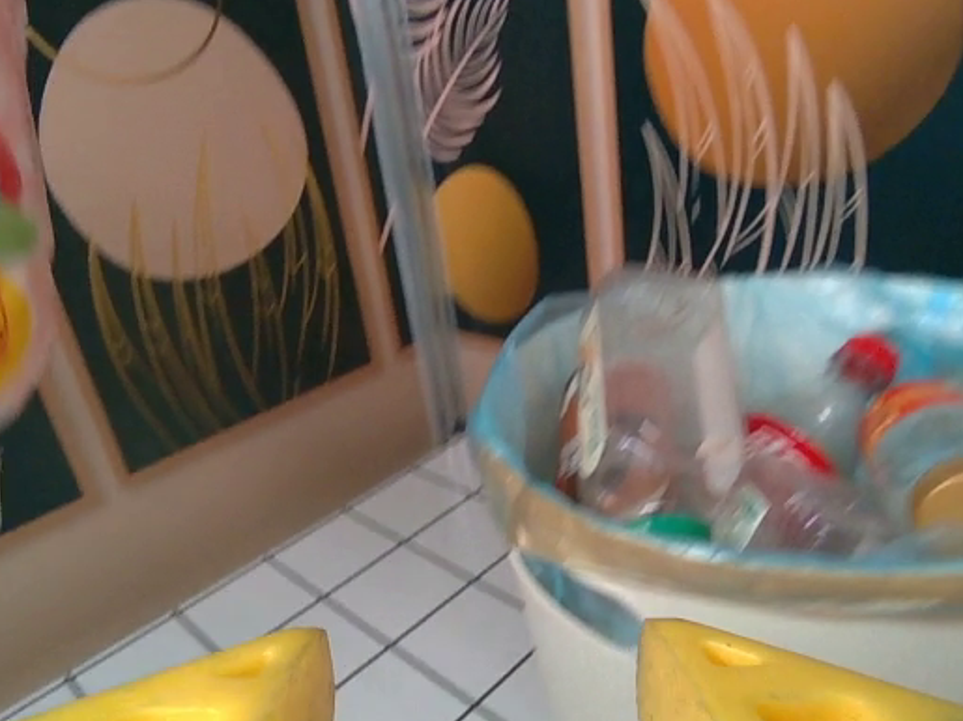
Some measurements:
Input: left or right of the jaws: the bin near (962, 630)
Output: right
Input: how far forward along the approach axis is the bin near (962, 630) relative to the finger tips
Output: 7.8 cm
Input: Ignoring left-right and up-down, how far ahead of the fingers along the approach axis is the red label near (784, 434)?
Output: 23.9 cm
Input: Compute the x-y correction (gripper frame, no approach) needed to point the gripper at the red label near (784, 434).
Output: right: 15.0 cm / down: 10.4 cm
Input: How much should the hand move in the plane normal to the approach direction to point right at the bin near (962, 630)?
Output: right: 12.9 cm / down: 7.1 cm
